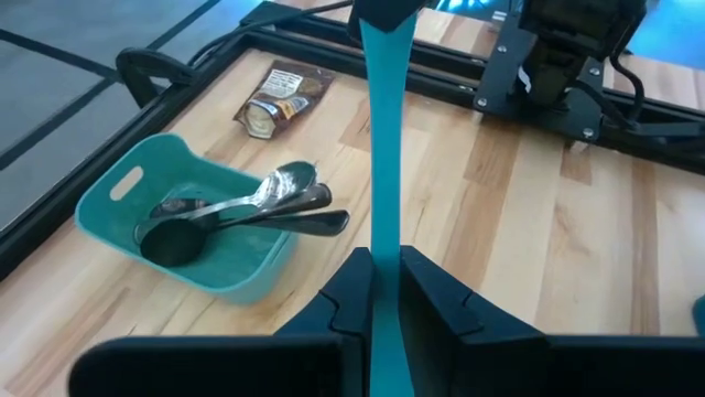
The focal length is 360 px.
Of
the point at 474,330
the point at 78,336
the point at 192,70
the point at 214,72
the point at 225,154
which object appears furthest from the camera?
the point at 214,72

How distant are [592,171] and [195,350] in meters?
0.408

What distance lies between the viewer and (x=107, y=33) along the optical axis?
2030mm

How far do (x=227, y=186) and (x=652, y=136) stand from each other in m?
0.409

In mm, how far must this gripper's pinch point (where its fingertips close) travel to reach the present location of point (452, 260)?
205

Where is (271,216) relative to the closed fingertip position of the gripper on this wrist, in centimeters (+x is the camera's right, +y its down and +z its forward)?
(-7.0, -0.8, 14.7)

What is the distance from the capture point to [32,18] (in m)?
2.135

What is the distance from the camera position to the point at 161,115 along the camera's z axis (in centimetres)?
38.4

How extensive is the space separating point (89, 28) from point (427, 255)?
262.3 centimetres

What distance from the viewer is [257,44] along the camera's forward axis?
1.531ft

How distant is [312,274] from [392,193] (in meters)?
0.207

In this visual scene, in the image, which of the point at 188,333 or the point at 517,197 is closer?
the point at 188,333

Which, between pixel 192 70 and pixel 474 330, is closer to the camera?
pixel 474 330

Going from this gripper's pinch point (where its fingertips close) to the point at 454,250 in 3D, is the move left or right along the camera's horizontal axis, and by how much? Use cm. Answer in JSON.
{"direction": "right", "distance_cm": 7.5}

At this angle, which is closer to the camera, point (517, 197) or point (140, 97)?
point (517, 197)

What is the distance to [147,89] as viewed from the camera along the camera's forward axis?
43.0cm

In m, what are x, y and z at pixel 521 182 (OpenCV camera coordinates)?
(0.162, -0.019, 0.346)

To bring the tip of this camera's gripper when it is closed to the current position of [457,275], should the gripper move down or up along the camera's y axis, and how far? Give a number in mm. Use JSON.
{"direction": "down", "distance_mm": 41}

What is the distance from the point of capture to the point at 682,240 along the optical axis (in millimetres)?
309

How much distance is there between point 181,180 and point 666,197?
46.0 centimetres

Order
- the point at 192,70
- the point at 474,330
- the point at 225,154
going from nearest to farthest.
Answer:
1. the point at 474,330
2. the point at 225,154
3. the point at 192,70

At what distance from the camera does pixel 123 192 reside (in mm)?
294

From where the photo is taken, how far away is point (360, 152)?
368 mm

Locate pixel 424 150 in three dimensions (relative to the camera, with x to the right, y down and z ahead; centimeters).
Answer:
(7.2, -5.3, 37.0)

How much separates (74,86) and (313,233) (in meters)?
2.154

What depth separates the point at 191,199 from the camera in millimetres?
322

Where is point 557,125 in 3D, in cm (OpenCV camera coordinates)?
(20.5, -7.7, 35.7)
